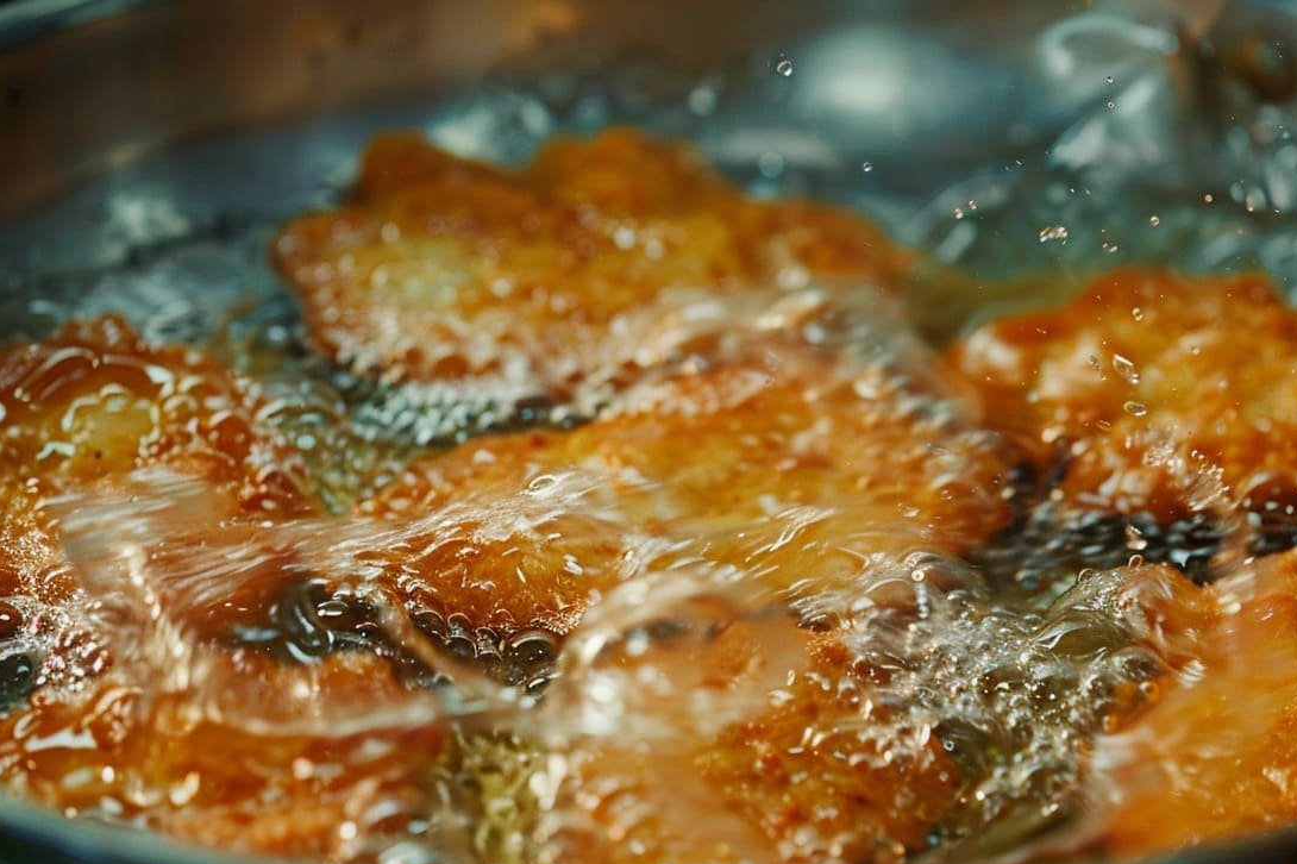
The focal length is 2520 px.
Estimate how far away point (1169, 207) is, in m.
0.519
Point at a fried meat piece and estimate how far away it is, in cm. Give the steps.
Pixel: (700, 495)
Opposite edges: (362, 511), (1001, 454)
Size in the image = √((1001 - 362)² + (511 - 454)²) = 642 px
Real size ≈ 11.0 cm
Depth = focal length · real size / size in the image = 2520 · 11.0 / 642 = 43.2 cm
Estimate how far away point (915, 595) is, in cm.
41.4
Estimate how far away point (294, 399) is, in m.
0.458
